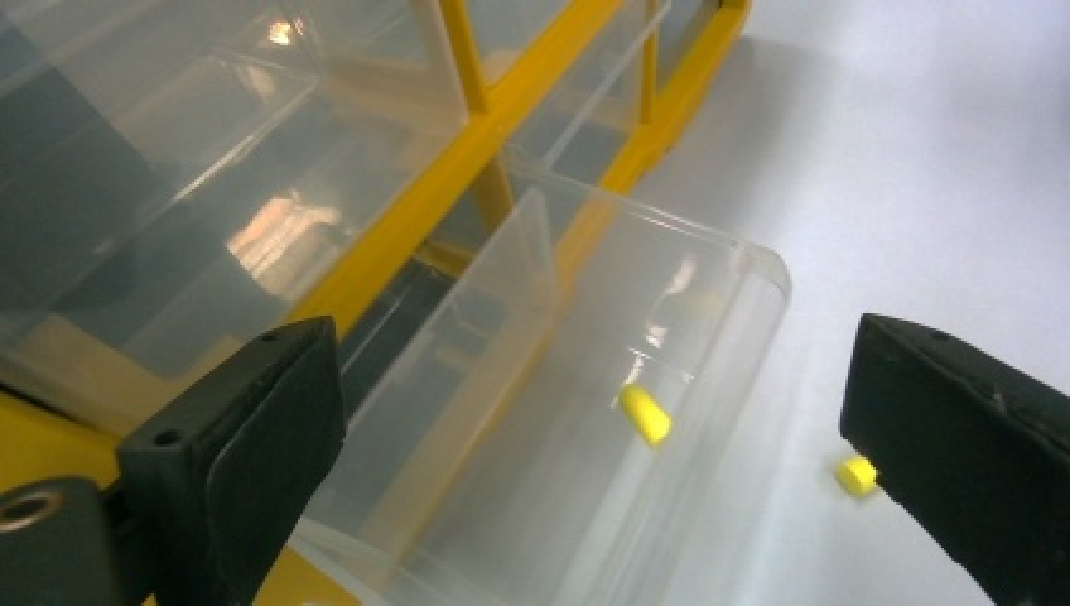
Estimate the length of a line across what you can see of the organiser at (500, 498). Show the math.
Real span ≈ 8.0 cm
Edges: (404, 351), (707, 489)
Apparent span = sqrt((707 - 404)^2 + (489 - 351)^2) = 333 px
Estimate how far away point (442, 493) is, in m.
0.215
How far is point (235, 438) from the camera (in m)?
0.063
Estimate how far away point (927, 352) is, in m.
0.074
